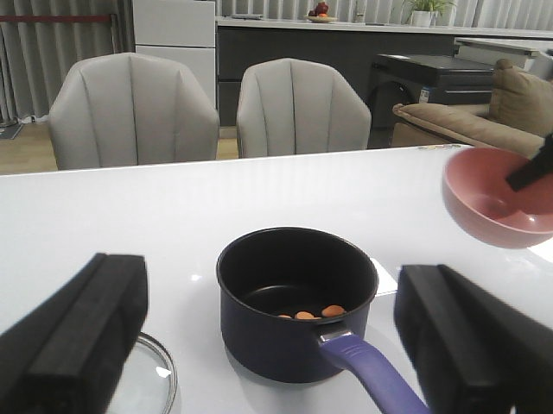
range delta pixel (445, 82) minus pixel (167, 323) = 1.54 meters
pixel (262, 167) z-depth = 0.95 meters
distance from camera to pixel (352, 142) = 1.47 meters
pixel (433, 186) depth (from camera) = 0.90 meters
pixel (244, 145) camera range = 1.34 meters
pixel (86, 95) depth = 1.25 meters
